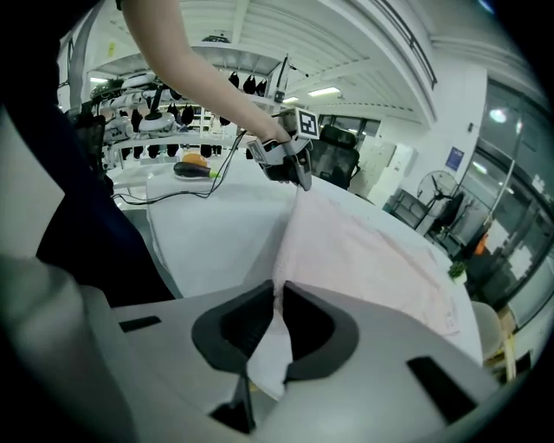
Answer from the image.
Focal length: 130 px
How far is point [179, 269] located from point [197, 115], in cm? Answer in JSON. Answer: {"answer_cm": 620.9}
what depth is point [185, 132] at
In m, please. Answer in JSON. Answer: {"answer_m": 1.115}
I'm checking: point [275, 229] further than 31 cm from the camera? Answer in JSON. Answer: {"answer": false}
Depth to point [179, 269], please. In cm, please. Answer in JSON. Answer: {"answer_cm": 14.0}
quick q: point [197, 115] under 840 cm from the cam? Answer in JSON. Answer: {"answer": true}
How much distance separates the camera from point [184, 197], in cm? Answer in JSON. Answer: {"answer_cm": 26.3}
